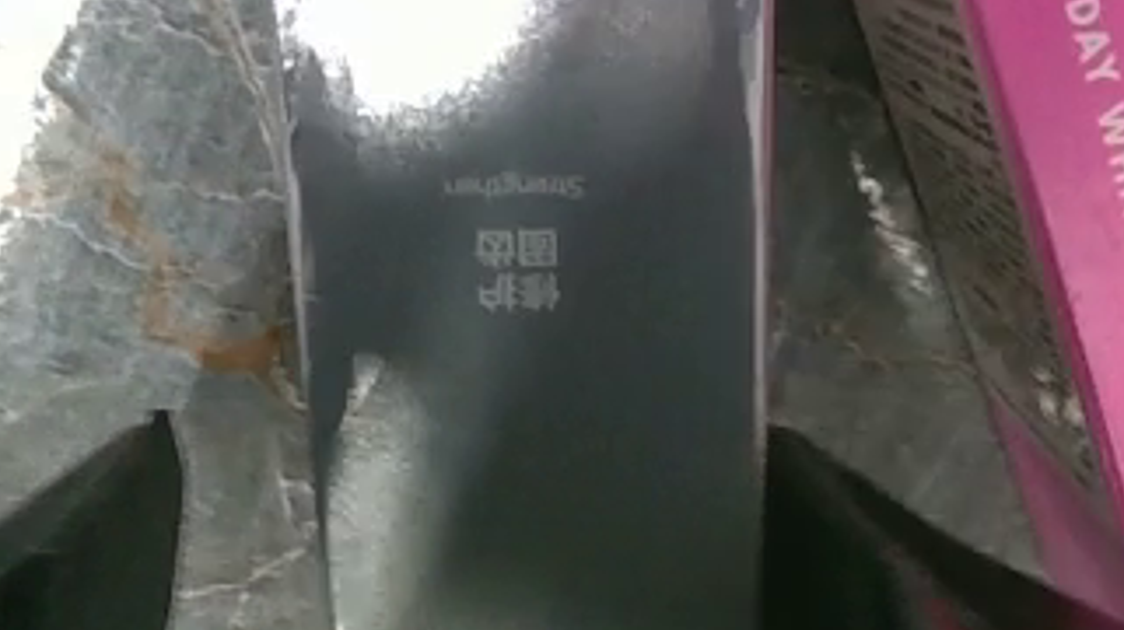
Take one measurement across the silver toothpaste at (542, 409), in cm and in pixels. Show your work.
Actual span ≈ 3.6 cm
Endpoints: (309, 409), (765, 409)
Apparent span = 765 - 309 = 456 px
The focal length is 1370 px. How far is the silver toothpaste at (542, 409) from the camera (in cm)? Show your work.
Depth = focal length * actual span / apparent span = 1370 * 3.6 / 456 = 10.8 cm
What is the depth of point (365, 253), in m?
0.106
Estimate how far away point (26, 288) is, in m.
0.155
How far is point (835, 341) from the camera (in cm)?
15.6
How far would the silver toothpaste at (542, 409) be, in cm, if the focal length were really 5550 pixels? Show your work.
Depth = focal length * actual span / apparent span = 5550 * 3.6 / 456 = 43.8 cm
